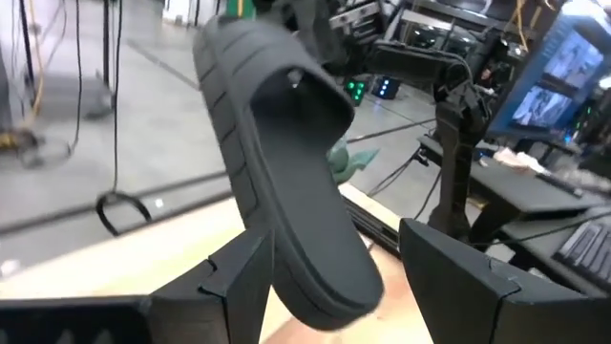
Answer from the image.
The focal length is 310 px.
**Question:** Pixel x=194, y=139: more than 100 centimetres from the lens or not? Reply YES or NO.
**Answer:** YES

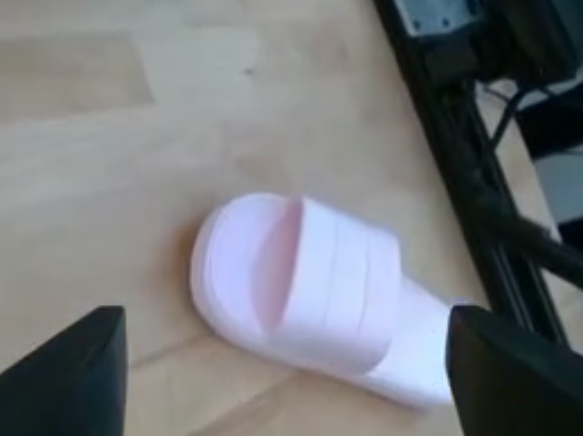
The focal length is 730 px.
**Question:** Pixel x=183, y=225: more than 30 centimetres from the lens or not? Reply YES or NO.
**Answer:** YES

